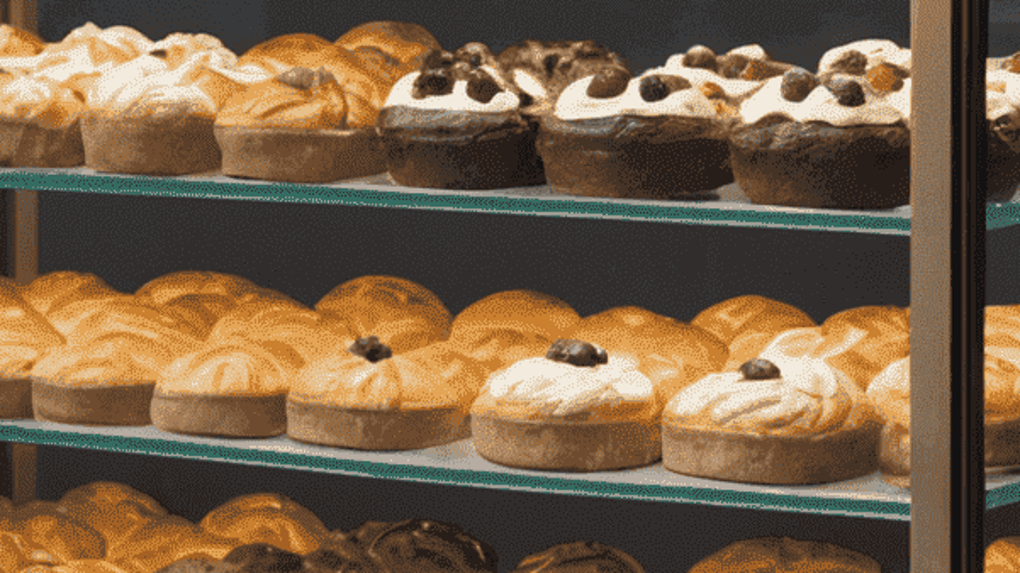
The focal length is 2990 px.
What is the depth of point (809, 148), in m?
3.205
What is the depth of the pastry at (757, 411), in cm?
332.8
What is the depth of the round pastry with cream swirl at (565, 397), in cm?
348.6
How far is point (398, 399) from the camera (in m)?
3.666
